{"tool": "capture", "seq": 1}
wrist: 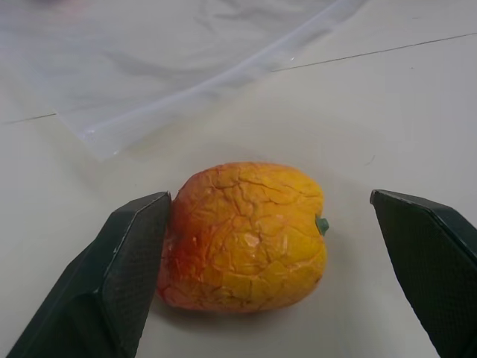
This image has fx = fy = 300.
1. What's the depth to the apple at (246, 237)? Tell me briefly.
About 80 mm.
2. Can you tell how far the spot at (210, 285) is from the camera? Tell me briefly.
Roughly 79 mm from the viewpoint.
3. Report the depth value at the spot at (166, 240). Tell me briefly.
Estimated at 90 mm.
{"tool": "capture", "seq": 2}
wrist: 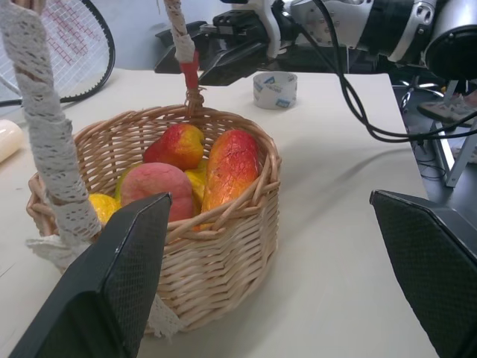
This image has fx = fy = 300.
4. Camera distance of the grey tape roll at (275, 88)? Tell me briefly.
About 550 mm from the camera.
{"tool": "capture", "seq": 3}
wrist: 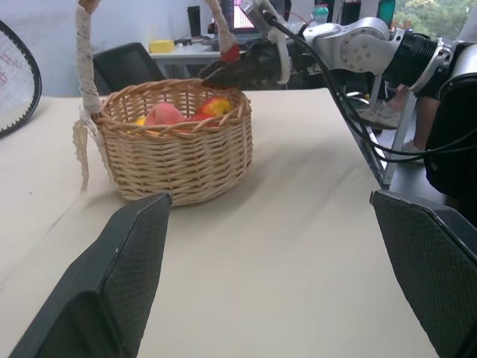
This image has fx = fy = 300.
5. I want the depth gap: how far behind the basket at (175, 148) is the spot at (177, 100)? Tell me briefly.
I'd say 152 mm.
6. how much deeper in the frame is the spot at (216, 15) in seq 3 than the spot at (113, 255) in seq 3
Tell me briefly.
271 mm farther.
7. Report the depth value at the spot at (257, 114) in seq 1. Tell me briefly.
152 mm, roughly.
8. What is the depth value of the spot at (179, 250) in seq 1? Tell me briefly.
Estimated at 85 mm.
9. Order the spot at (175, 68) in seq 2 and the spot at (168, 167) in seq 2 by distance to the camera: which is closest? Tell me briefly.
Looks like the spot at (168, 167) in seq 2.
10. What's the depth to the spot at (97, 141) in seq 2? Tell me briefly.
About 290 mm from the camera.
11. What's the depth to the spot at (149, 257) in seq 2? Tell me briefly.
Looks like 80 mm.
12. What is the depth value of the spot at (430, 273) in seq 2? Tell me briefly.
72 mm.
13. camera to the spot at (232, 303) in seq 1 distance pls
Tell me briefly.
The depth is 80 mm.
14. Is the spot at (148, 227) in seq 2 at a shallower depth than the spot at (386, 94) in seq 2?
Yes
